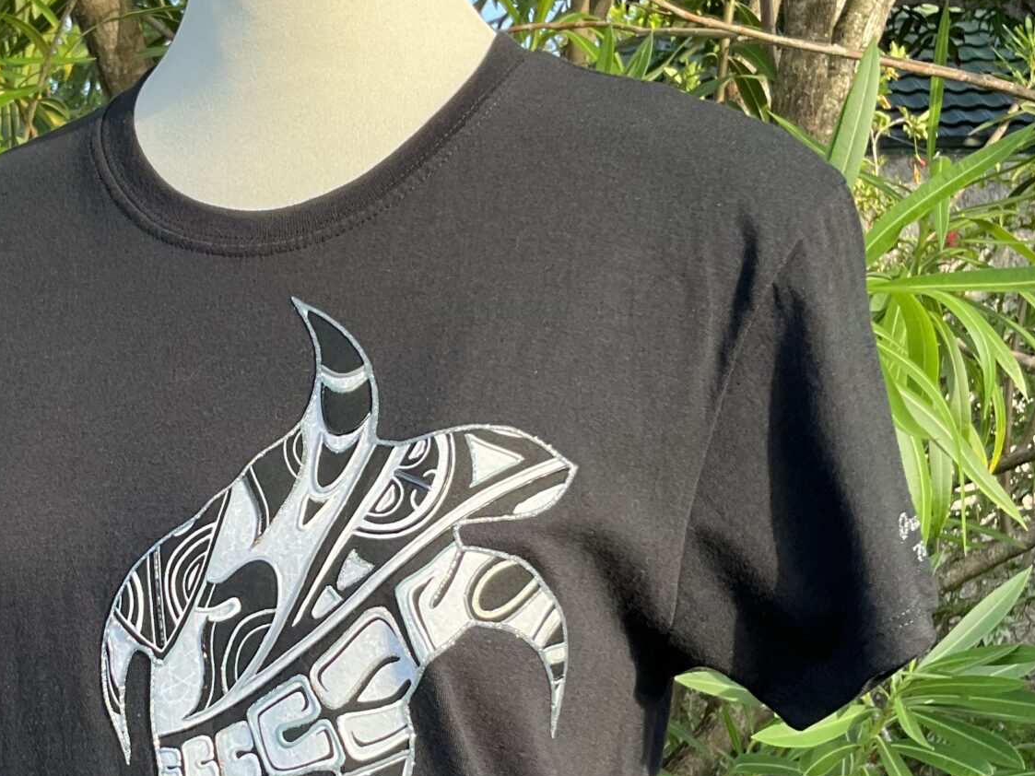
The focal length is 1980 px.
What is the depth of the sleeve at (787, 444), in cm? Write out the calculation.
Edge pixels: (842, 185), (767, 706)
Physical span ~ 21.2 cm
Apparent span = sqrt((842 - 767)**2 + (706 - 185)**2) = 526 px
Depth = focal length * physical span / apparent span = 1980 * 21.2 / 526 = 79.8 cm
